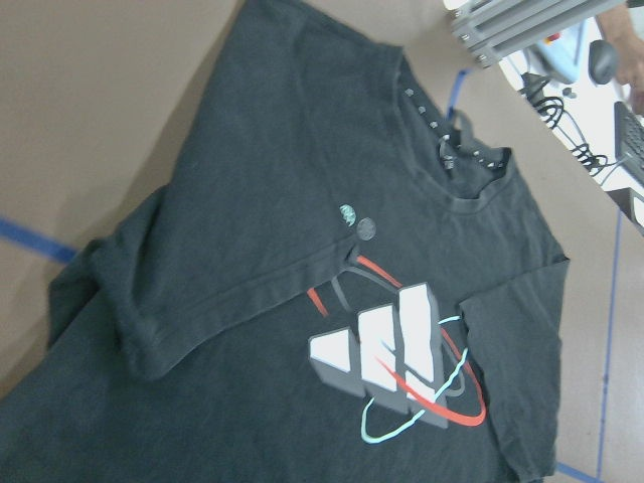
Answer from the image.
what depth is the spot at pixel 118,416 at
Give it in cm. 24.2 centimetres, roughly.
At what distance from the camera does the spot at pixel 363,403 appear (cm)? About 32.8 centimetres from the camera.
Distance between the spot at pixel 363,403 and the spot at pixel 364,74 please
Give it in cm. approx 24.5 centimetres
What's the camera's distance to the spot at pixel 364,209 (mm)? It's about 350 millimetres away.
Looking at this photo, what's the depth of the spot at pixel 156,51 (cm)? About 27.9 centimetres from the camera.
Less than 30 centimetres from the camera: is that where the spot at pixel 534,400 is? No
